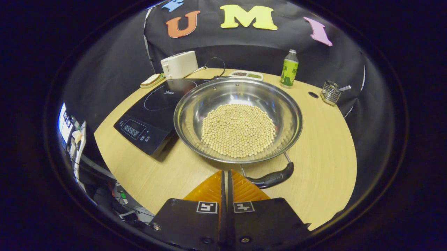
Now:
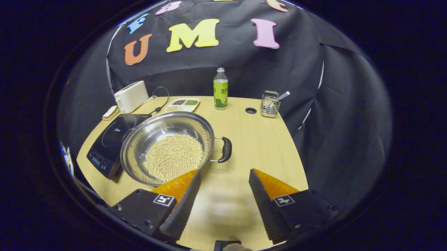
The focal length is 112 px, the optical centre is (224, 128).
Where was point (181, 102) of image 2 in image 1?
[242, 74]
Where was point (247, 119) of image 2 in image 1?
[311, 101]
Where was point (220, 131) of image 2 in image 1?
hidden
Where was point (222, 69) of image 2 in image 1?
[294, 51]
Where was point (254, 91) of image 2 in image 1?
[309, 78]
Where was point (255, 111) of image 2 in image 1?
[316, 96]
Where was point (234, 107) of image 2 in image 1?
[297, 88]
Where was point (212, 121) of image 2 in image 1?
hidden
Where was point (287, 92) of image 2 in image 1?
[349, 86]
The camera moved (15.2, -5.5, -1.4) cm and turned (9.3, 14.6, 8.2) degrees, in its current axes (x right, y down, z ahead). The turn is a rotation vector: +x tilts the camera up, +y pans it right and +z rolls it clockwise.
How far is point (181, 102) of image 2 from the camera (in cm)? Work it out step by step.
Match in image 1: (242, 74)
Lens distortion: too large to triangulate
Depth ≈ 55.8 cm
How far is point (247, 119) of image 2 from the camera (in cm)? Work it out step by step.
Match in image 1: (311, 101)
Lens distortion: too large to triangulate
Depth ≈ 46.5 cm
